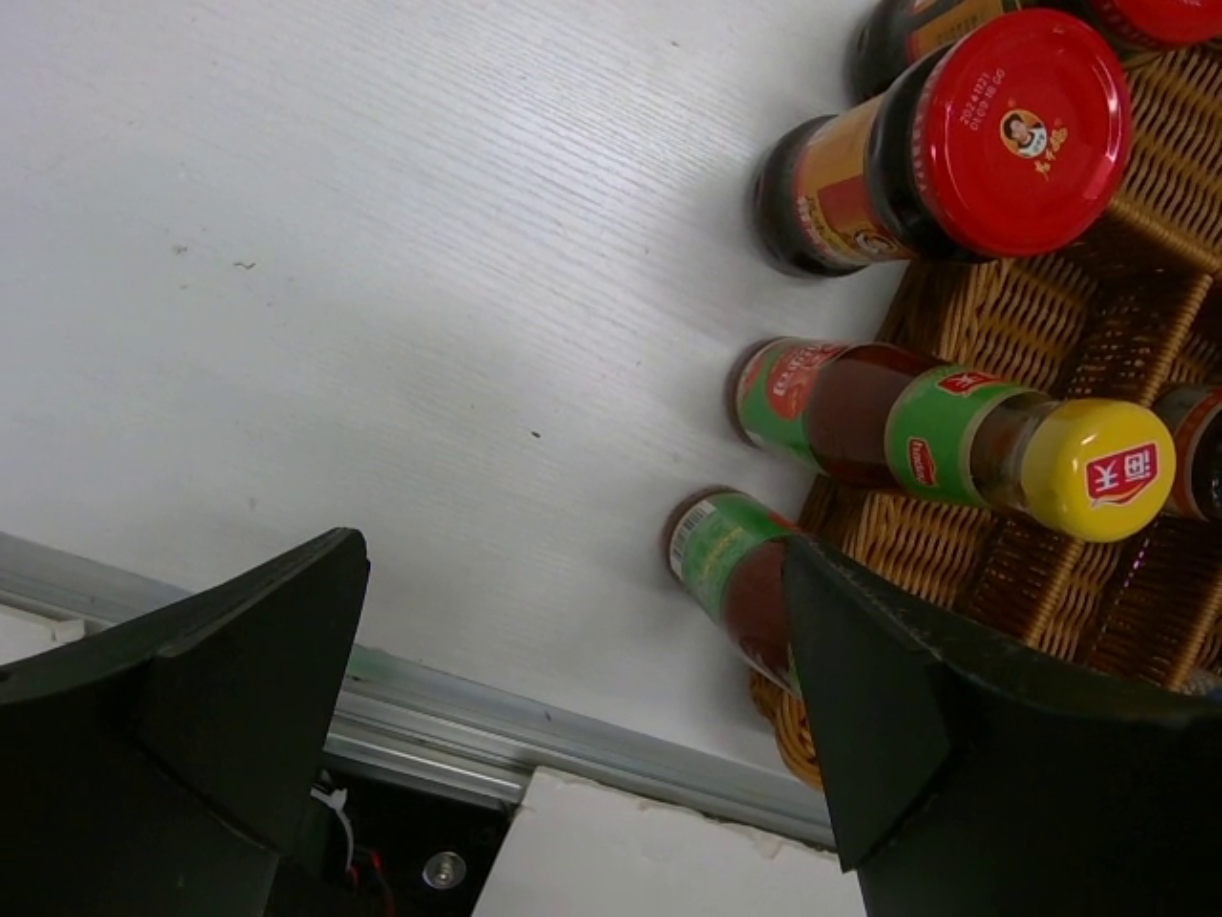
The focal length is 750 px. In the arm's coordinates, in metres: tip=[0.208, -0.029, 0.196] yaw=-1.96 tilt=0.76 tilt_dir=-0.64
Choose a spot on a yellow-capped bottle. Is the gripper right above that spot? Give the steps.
Yellow-capped bottle: at (888, 419)
Where the gripper would land: (490, 439)
Gap right in the image: about 0.109 m
Gap up in the image: about 0.019 m
Image right, in the arm's axes = (cos(yaw), sin(yaw)) = (cos(-1.96), sin(-1.96)) = (-0.379, -0.925)
Image up, in the arm's axes = (-sin(yaw), cos(yaw)) = (0.925, -0.379)
Move = gap right * image right + gap up * image up = 0.109 * (-0.379, -0.925) + 0.019 * (0.925, -0.379) = (-0.024, -0.108) m
New position = tip + move = (0.208, -0.029) + (-0.024, -0.108) = (0.184, -0.137) m
Distance to move = sqrt((-0.024)^2 + (-0.108)^2) = 0.111 m
Lined up (within 0.02 m)? 0.111 >= 0.02, so no
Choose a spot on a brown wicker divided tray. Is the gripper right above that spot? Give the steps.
Brown wicker divided tray: at (1114, 316)
Where the gripper would land: (490, 439)
Gap right in the image: about 0.294 m
Gap up in the image: about 0.056 m
Image right, in the arm's axes = (cos(yaw), sin(yaw)) = (cos(-1.96), sin(-1.96)) = (-0.379, -0.925)
Image up, in the arm's axes = (-sin(yaw), cos(yaw)) = (0.925, -0.379)
Move = gap right * image right + gap up * image up = 0.294 * (-0.379, -0.925) + 0.056 * (0.925, -0.379) = (-0.060, -0.293) m
New position = tip + move = (0.208, -0.029) + (-0.060, -0.293) = (0.148, -0.322) m
Distance to move = sqrt((-0.060)^2 + (-0.293)^2) = 0.299 m
Lined up (within 0.02 m)? 0.299 >= 0.02, so no
